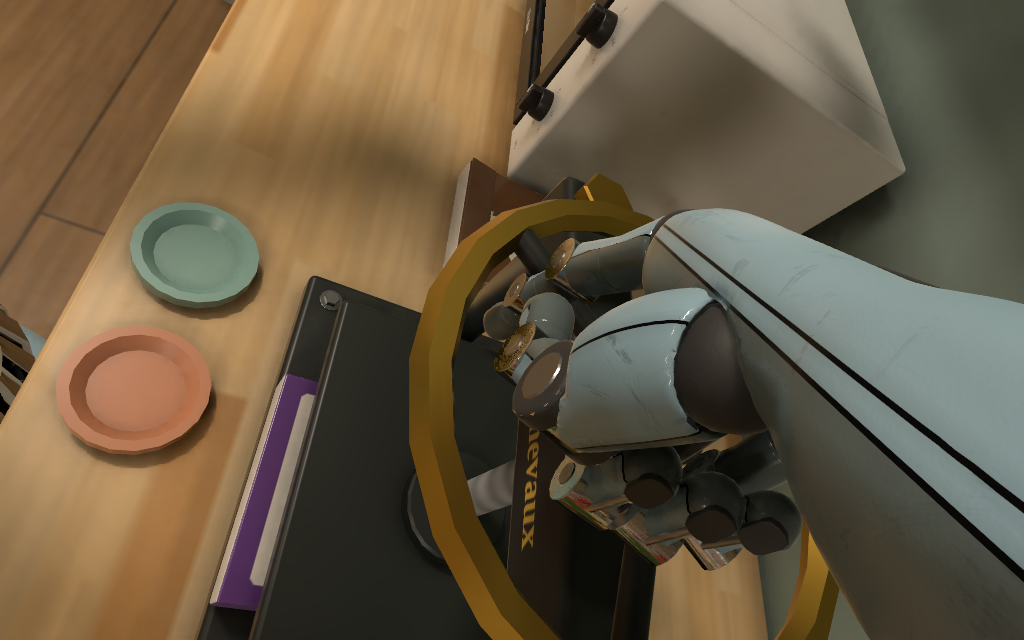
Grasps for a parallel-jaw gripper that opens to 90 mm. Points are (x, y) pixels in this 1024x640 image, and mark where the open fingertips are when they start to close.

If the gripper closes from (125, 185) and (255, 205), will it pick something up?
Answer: No

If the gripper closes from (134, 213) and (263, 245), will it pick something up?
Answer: Yes

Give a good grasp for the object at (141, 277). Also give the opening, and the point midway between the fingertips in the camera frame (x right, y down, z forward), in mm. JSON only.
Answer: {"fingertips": [[125, 233], [259, 248]], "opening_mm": 90, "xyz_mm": [-241, -60, 453]}

